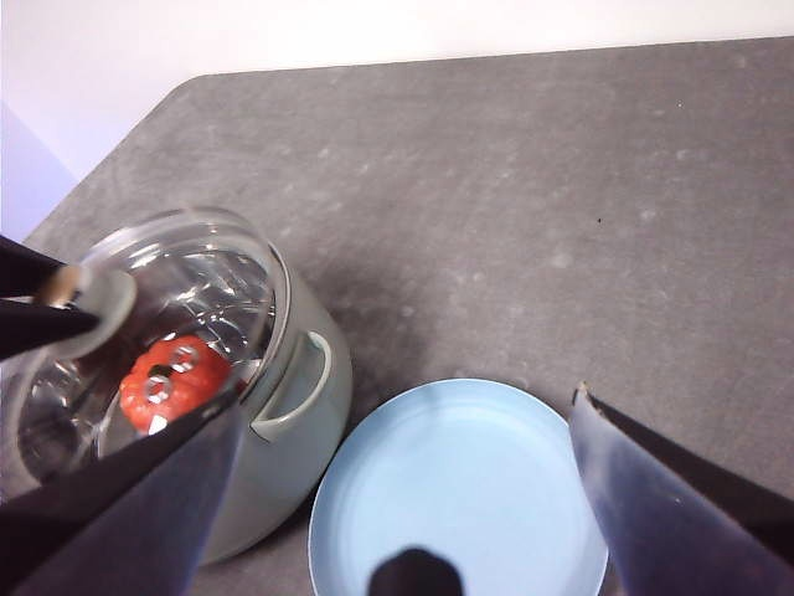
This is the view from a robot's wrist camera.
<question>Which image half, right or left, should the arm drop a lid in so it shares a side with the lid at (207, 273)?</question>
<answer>left</answer>
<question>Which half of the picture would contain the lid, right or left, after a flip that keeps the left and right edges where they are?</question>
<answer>left</answer>
